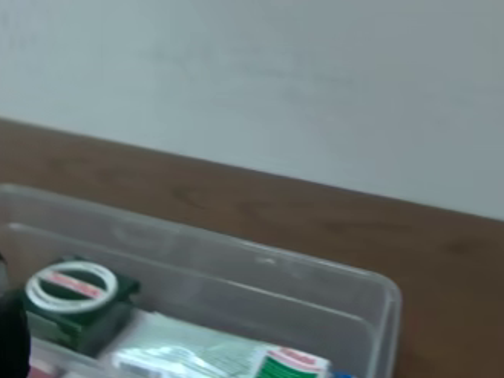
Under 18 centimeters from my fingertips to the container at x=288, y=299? No.
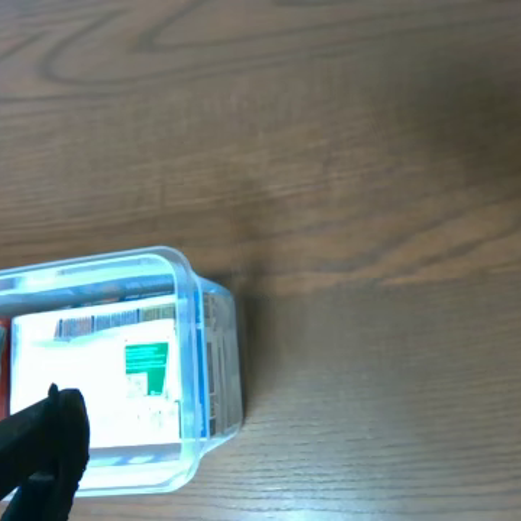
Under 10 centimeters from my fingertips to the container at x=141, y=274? No.
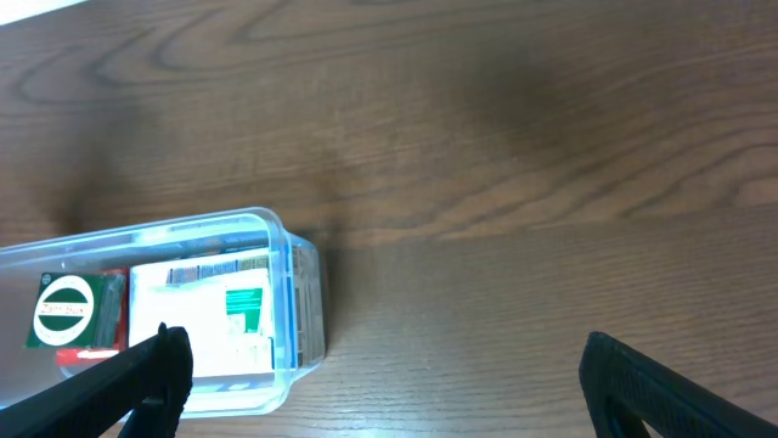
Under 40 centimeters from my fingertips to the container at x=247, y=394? Yes.
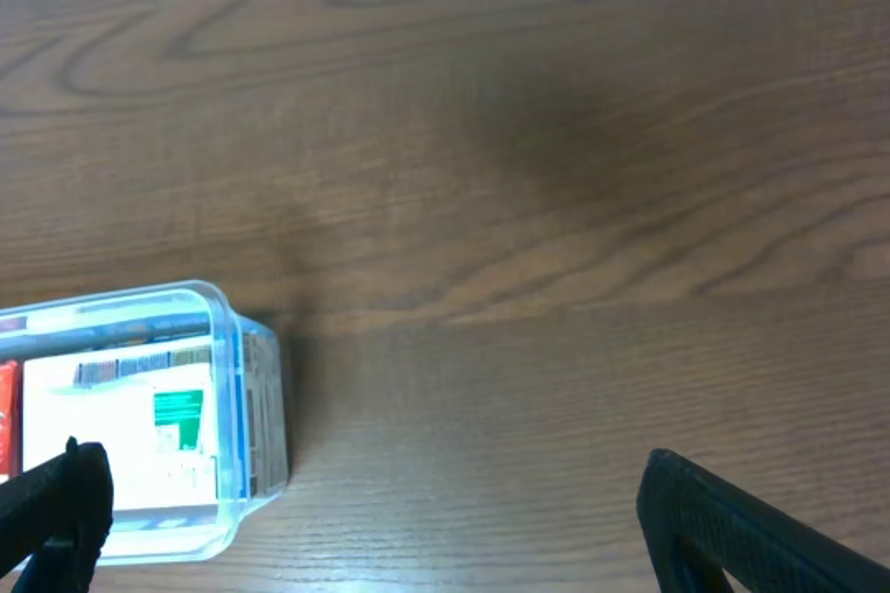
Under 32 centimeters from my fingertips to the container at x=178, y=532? Yes.
